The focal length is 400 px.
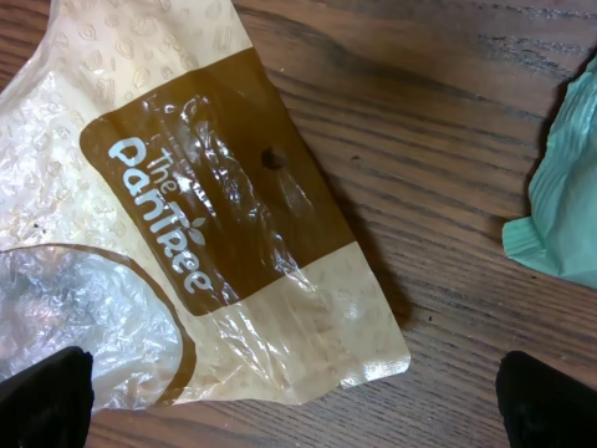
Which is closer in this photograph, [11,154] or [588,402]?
[588,402]

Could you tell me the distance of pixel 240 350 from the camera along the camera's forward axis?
14.1 cm

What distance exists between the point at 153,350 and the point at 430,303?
0.341 ft

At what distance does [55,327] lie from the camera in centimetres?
15.6

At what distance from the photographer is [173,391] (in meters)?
0.157

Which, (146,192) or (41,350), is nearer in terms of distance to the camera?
(146,192)

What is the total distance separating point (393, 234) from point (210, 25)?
0.088 m

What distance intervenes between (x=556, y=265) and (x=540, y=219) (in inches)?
0.52

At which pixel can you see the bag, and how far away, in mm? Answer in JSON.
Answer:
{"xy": [179, 217], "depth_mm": 127}

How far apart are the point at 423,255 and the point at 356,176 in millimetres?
33

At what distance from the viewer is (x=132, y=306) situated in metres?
0.148

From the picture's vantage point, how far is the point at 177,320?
14.8 centimetres

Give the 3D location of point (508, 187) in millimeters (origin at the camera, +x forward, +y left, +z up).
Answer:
(116, -61, 11)

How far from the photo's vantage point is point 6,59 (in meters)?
0.157

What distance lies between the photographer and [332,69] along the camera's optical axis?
0.122 m

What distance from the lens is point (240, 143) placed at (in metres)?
0.125

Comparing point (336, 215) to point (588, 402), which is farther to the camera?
point (336, 215)

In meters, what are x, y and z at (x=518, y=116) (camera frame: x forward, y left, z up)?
(0.110, -0.061, 0.030)
